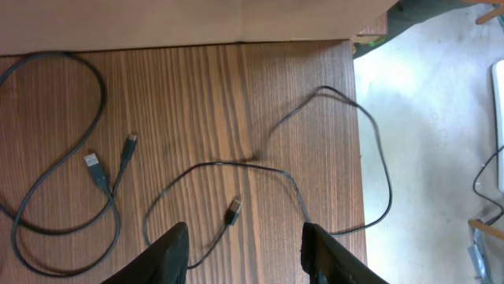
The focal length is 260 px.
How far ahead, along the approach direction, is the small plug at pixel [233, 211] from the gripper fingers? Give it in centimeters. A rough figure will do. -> Around 18 cm
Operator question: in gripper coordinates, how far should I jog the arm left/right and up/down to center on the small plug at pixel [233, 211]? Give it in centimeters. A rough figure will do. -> Left 2 cm, down 14 cm
